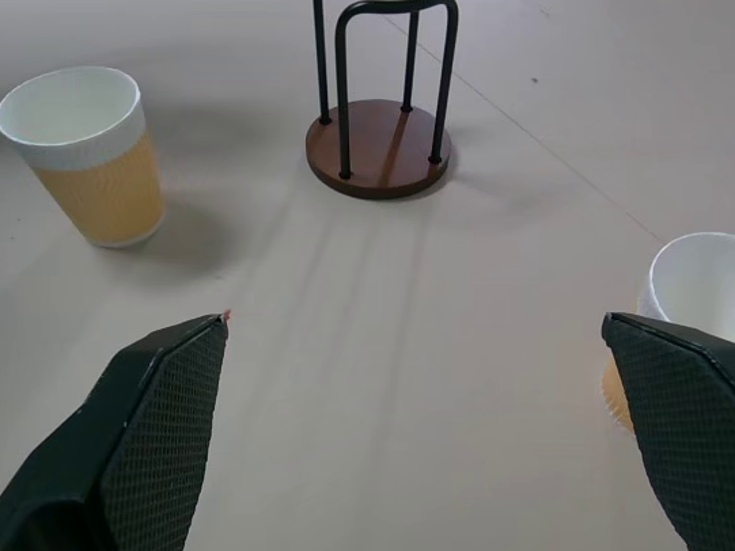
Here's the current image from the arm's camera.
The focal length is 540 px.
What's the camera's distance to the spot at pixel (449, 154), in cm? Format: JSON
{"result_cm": 38.1}

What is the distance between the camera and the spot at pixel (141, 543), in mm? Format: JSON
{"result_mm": 64}

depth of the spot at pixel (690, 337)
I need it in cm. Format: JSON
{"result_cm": 8.2}

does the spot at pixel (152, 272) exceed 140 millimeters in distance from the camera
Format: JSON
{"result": true}

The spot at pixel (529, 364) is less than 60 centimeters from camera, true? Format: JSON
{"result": true}

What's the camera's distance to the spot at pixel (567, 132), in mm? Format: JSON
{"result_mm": 409}

